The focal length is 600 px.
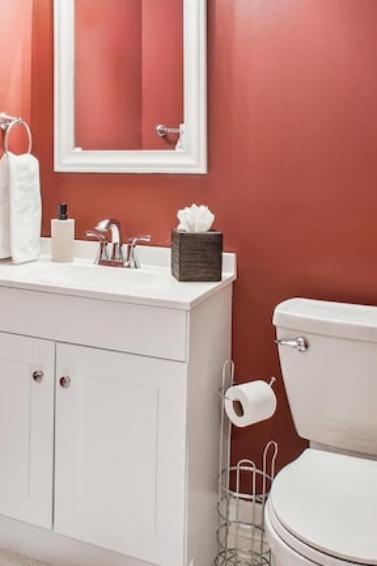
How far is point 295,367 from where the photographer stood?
1.77 meters

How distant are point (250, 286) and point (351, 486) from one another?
0.70m

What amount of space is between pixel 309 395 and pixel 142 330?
0.49 meters

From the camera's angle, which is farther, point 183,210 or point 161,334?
point 183,210

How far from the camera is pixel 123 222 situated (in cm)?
217

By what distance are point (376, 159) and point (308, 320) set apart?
1.81 ft

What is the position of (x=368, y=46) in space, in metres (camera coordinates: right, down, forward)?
(0.54, -0.72, 1.83)

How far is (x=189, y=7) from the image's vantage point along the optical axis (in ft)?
6.35

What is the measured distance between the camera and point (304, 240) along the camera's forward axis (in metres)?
1.97

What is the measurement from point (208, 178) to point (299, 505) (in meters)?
1.04

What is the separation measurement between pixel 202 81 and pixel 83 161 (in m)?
0.53

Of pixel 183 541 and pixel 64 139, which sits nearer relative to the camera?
pixel 183 541

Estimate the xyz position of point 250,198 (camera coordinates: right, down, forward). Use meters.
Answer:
(0.20, -0.29, 2.01)

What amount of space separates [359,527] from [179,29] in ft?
5.00

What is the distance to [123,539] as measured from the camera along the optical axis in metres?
1.75

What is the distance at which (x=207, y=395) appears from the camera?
6.03 feet

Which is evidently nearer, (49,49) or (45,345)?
(45,345)

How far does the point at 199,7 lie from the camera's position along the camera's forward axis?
6.31 ft

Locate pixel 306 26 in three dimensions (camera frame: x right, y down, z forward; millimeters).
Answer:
(372, -813, 1872)

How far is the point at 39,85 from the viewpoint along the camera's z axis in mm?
2188

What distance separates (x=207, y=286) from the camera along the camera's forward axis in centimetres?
182
